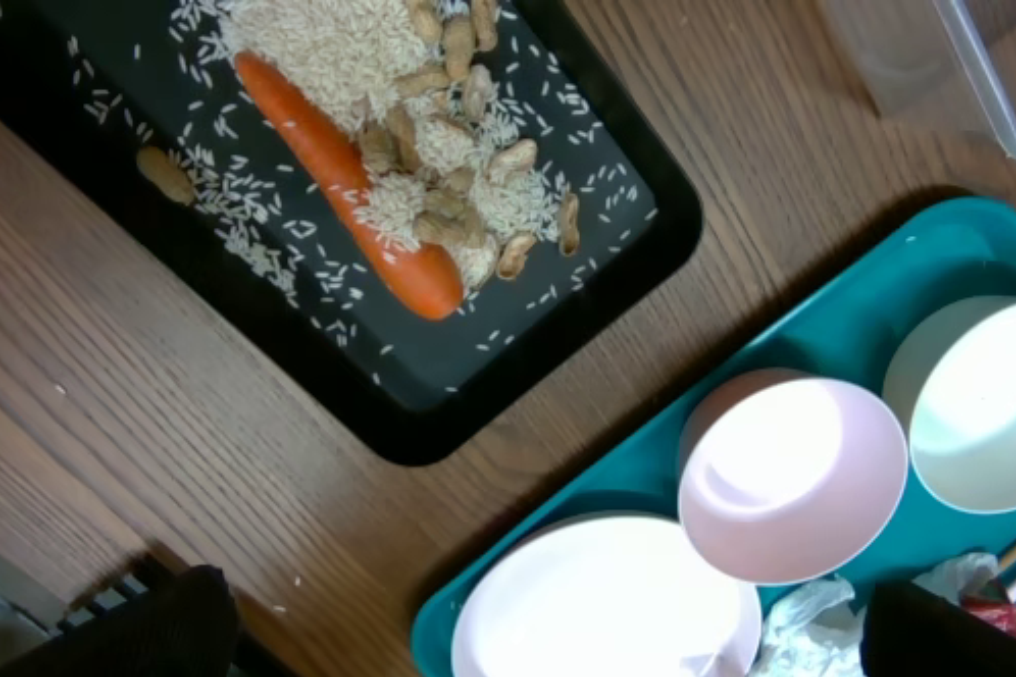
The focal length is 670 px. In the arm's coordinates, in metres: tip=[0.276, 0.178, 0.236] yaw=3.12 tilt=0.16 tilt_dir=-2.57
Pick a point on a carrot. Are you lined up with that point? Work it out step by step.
Carrot: at (419, 274)
Going straight down, the gripper lands at: (482, 262)
Error right in the picture ≈ -0.028 m
Error up in the picture ≈ -0.001 m
Picture right, in the arm's axes = (cos(yaw), sin(yaw)) = (cos(3.12), sin(3.12)) = (-1.000, 0.022)
Picture up, in the arm's axes = (-sin(yaw), cos(yaw)) = (-0.022, -1.000)
Move = error right * picture right + error up * picture up = -0.028 * (-1.000, 0.022) + (-0.001) * (-0.022, -1.000) = (0.028, 0.000) m
New position = tip + move = (0.276, 0.178) + (0.028, 0.000) = (0.304, 0.178) m
Distance to move = sqrt(0.028^2 + 0.000^2) = 0.028 m
Lined up (within 0.02 m)? 0.028 >= 0.02, so no
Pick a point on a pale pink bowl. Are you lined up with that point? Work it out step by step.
Pale pink bowl: at (790, 439)
Going straight down, the gripper lands at: (482, 262)
Error right in the picture ≈ 0.165 m
Error up in the picture ≈ -0.099 m
Picture right, in the arm's axes = (cos(yaw), sin(yaw)) = (cos(3.12), sin(3.12)) = (-1.000, 0.022)
Picture up, in the arm's axes = (-sin(yaw), cos(yaw)) = (-0.022, -1.000)
Move = error right * picture right + error up * picture up = 0.165 * (-1.000, 0.022) + (-0.099) * (-0.022, -1.000) = (-0.163, 0.103) m
New position = tip + move = (0.276, 0.178) + (-0.163, 0.103) = (0.113, 0.281) m
Distance to move = sqrt((-0.163)^2 + 0.103^2) = 0.193 m
Lined up (within 0.02 m)? 0.193 >= 0.02, so no
